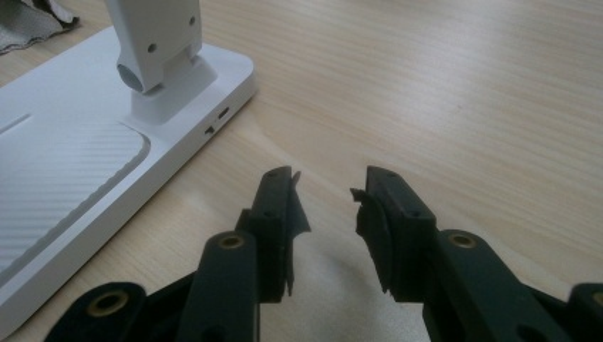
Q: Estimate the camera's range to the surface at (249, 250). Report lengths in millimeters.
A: 66 mm
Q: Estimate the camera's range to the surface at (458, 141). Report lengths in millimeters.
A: 165 mm
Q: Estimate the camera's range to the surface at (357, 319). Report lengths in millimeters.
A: 113 mm
